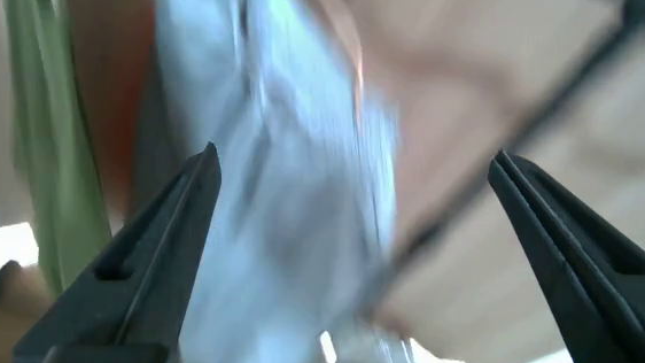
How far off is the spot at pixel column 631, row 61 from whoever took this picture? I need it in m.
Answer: 0.496 m.
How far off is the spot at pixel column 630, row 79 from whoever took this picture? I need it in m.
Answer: 0.517 m.
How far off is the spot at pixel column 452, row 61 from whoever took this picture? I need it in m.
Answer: 0.513 m.
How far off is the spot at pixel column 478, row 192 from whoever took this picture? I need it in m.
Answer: 0.727 m.
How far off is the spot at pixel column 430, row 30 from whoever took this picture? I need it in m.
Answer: 0.485 m.
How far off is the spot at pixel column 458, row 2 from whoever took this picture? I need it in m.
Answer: 0.454 m.
